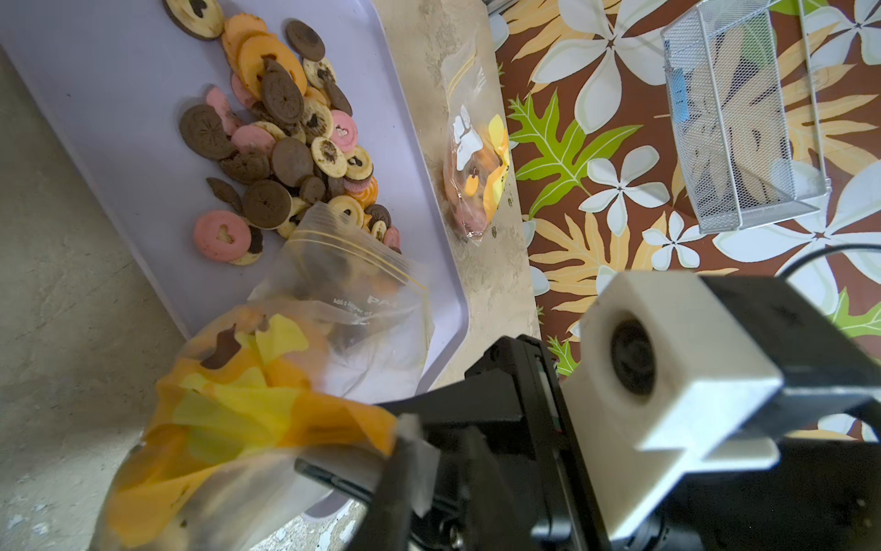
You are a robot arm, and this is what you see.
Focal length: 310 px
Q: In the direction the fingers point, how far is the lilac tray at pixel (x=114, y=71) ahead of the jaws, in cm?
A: 13.1 centimeters from the fingertips.
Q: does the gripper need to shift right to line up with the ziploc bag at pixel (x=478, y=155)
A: Yep.
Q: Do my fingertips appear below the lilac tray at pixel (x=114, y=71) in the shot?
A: Yep.
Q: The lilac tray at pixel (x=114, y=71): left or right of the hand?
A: Left, judging by the image.
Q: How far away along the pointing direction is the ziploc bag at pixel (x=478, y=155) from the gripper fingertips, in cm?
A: Roughly 33.0 centimeters ahead of the tips.
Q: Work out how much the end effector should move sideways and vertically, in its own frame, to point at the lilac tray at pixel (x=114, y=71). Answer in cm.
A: The gripper should go 17.3 centimeters left and 10.3 centimeters up.
